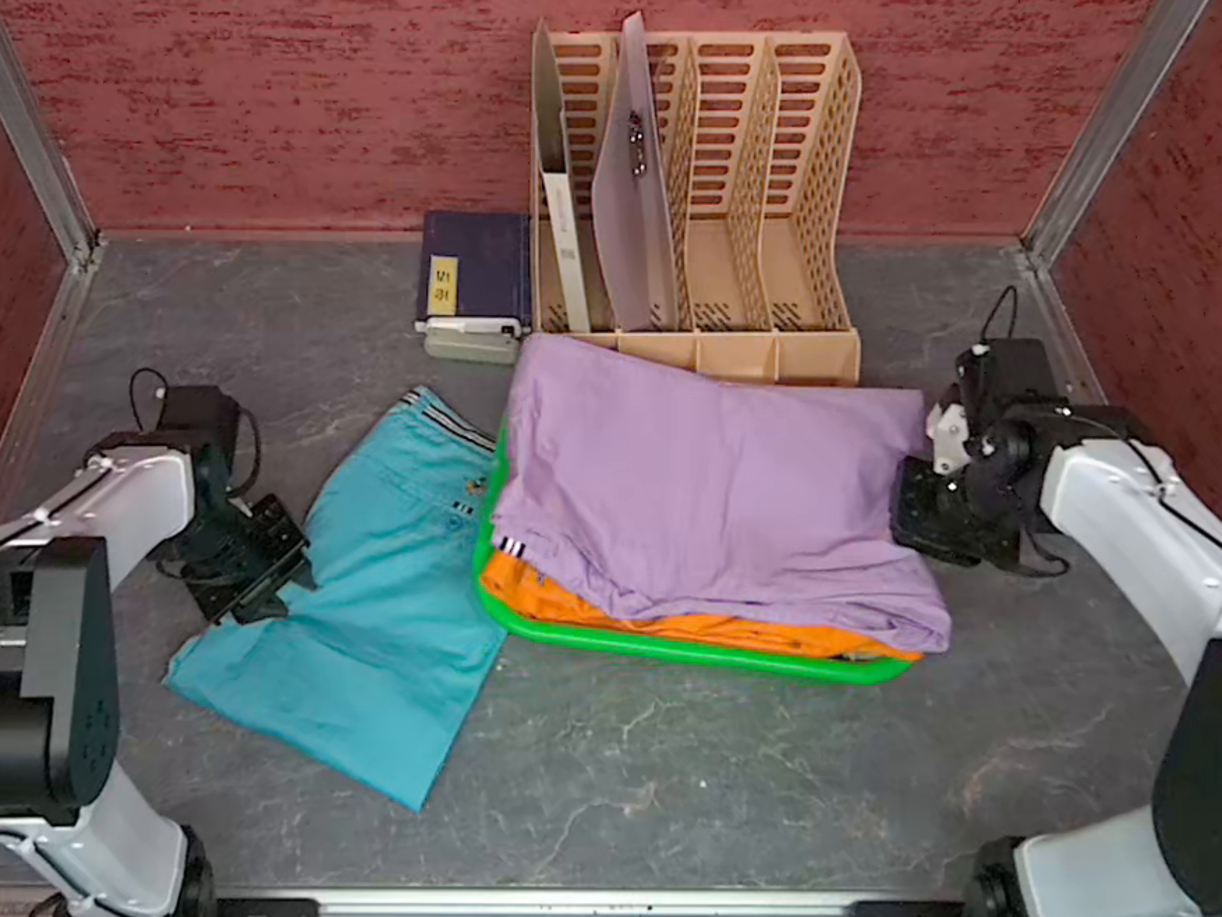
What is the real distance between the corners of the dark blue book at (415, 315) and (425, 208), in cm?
15.4
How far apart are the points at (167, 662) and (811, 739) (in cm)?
56.0
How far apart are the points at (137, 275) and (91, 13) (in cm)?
30.9
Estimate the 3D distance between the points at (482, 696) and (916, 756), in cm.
37.1
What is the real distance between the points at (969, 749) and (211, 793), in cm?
64.0
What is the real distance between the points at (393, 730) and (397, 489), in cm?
22.5
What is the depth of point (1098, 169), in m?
1.153
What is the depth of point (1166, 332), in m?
1.052
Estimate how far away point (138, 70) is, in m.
1.088
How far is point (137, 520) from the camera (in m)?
0.606
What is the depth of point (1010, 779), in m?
0.843
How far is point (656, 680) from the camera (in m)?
0.893
